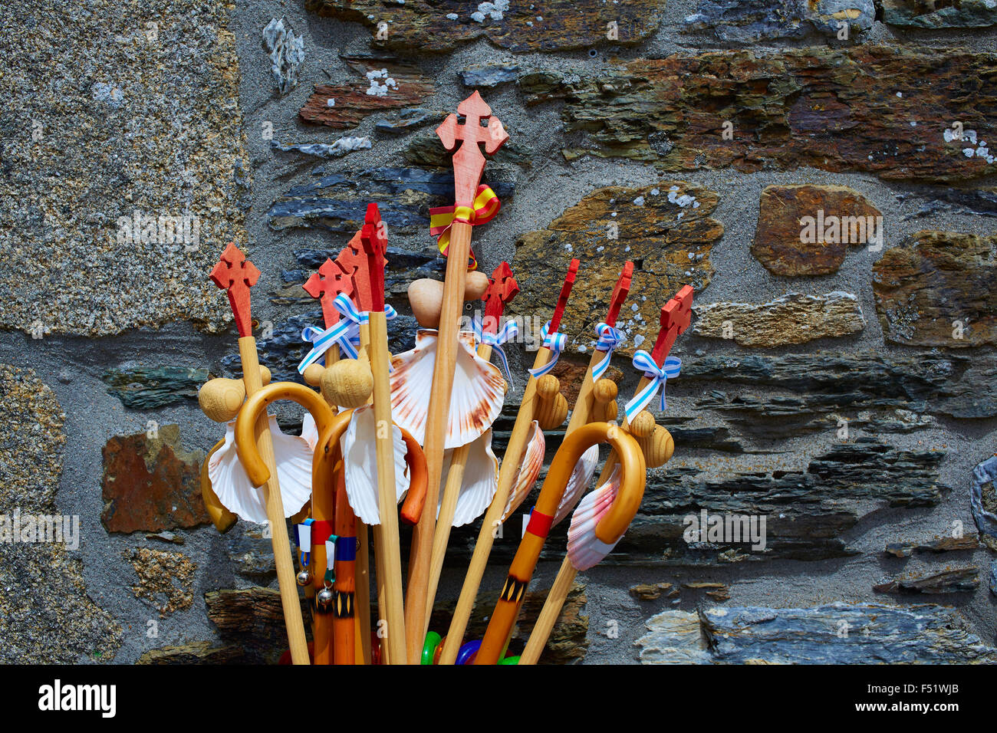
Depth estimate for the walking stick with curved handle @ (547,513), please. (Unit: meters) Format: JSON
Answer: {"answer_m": 1.015}
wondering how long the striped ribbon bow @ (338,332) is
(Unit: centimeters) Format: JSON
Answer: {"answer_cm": 10.5}
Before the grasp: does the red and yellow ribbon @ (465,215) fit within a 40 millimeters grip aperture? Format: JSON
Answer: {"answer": false}
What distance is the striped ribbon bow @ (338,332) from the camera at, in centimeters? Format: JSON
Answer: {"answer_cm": 99.5}
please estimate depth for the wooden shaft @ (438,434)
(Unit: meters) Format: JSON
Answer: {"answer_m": 1.038}
